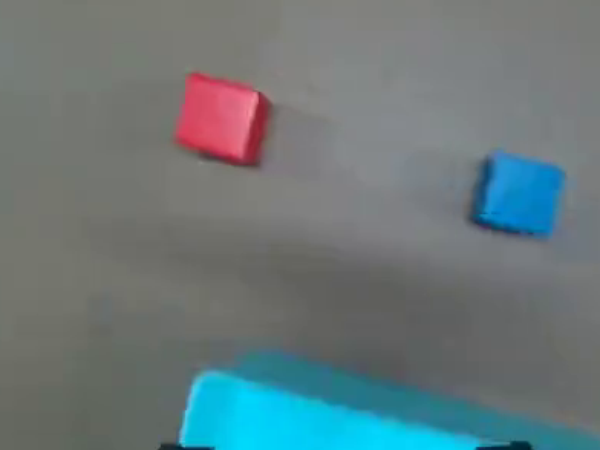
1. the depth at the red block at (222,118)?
40.1 cm.
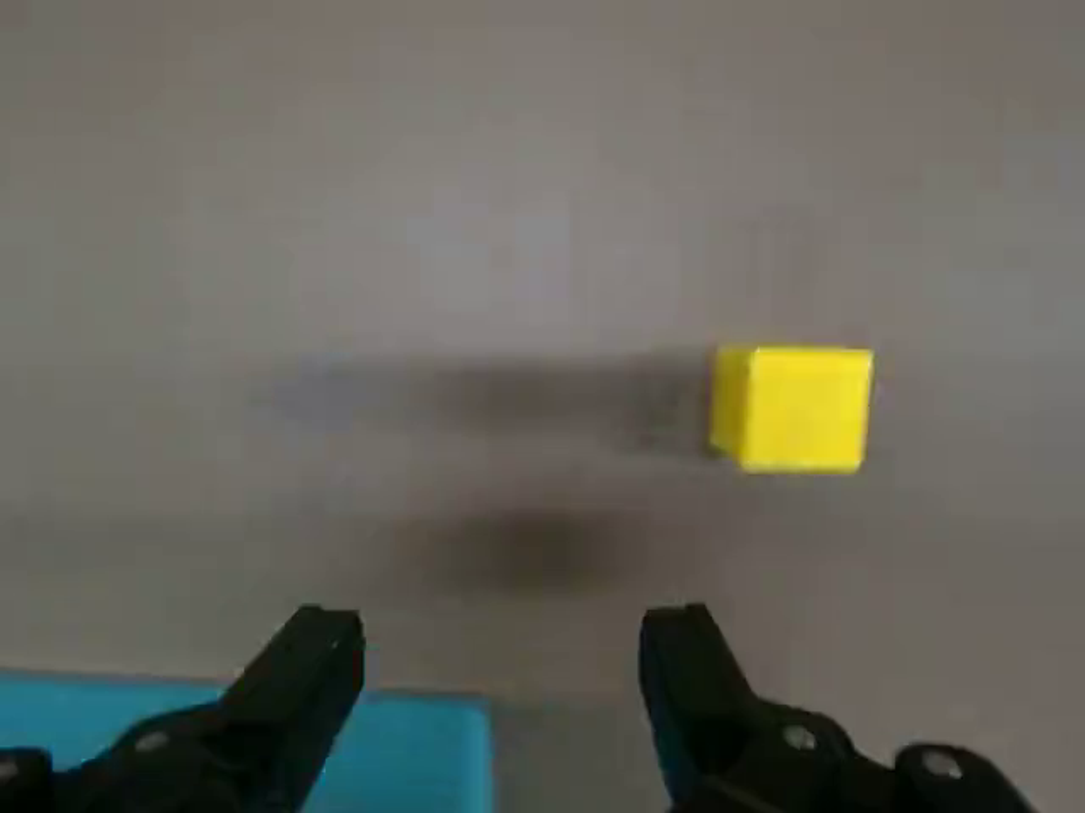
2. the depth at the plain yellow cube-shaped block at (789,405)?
26.5 cm.
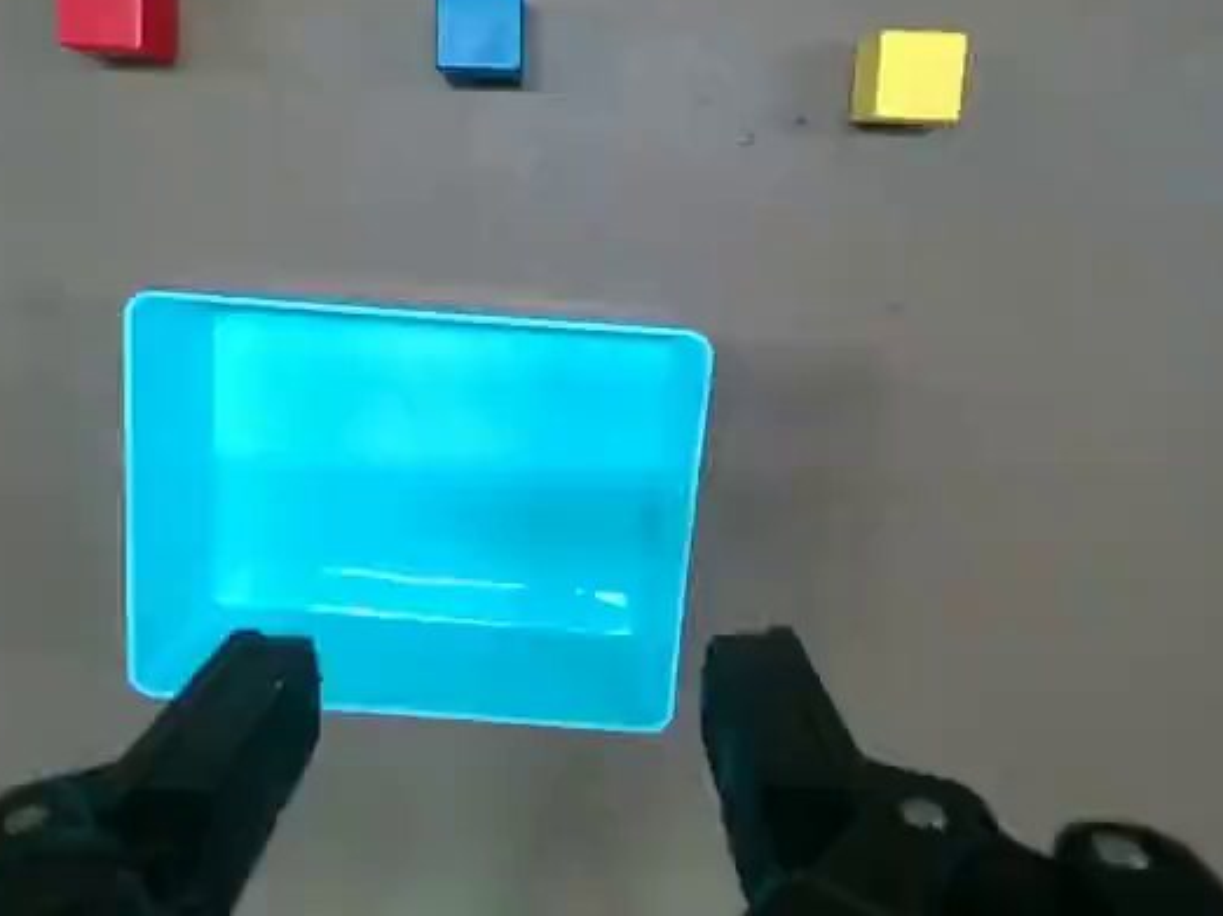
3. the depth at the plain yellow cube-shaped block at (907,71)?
51.6 cm.
